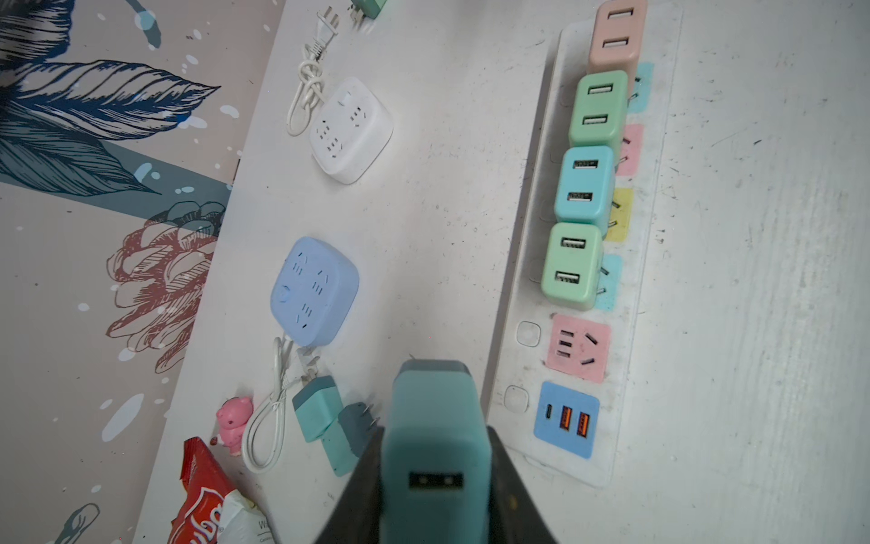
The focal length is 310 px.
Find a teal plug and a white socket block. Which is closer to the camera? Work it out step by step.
Teal plug: pixel (436, 450), depth: about 6.8 cm
White socket block: pixel (351, 125), depth: about 34.5 cm
Compare the depths: 6.8 < 34.5
Closer to the camera: teal plug
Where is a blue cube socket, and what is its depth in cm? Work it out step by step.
Location: (584, 195)
Edges: (580, 223), (591, 146)
Size in the image = sqrt((591 - 580)^2 + (223 - 146)^2) = 78 px
Actual size: about 4.1 cm
Depth = focal length * actual size / size in the image = 310 * 4.1 / 78 = 16.3 cm
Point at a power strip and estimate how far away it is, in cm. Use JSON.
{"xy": [536, 320], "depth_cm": 21.1}
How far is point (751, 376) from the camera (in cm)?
17.7
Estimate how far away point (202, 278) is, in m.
0.523
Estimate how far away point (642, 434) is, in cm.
19.6
